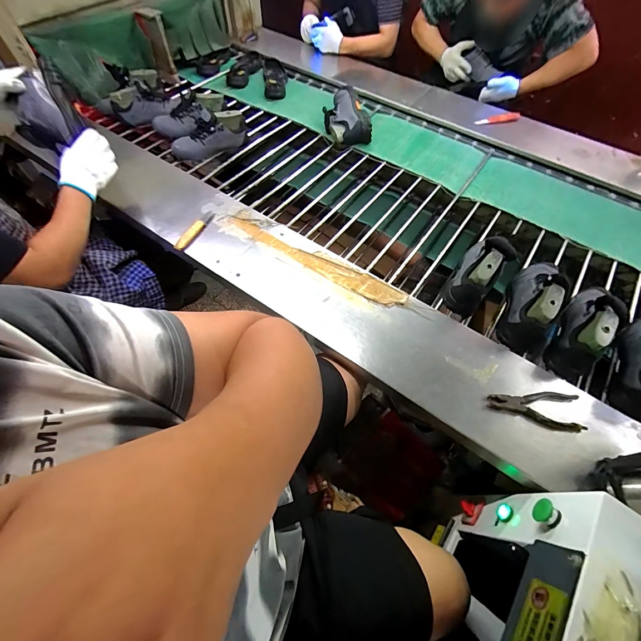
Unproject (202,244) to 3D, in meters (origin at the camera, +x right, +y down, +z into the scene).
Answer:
(-0.334, -0.215, 0.877)

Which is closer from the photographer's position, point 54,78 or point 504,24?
point 54,78

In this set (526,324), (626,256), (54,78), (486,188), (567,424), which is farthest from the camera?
(486,188)

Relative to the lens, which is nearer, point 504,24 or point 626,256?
point 626,256

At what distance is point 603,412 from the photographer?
0.684 meters

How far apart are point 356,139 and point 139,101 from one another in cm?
80.3

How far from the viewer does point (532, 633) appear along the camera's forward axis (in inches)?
15.69

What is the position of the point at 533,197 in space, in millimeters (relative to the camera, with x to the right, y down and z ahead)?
(753, -433, 1095)

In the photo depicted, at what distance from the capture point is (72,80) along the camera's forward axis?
42.33 inches

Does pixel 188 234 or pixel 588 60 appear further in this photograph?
pixel 588 60

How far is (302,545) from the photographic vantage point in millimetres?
495

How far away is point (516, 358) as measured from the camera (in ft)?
2.379

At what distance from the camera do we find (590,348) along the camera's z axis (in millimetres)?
657

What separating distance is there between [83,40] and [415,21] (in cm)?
154.7

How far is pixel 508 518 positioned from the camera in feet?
1.982

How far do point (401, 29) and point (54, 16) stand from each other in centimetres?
155.5

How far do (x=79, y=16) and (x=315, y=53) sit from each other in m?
1.073

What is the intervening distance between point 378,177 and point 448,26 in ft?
2.620

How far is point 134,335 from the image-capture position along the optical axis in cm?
23.1

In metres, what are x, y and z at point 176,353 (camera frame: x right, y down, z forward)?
(-0.115, 0.026, 0.247)

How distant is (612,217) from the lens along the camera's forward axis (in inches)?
41.66

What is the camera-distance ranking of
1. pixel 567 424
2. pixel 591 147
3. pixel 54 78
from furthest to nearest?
pixel 591 147 → pixel 54 78 → pixel 567 424

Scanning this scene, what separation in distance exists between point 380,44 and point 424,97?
0.451m
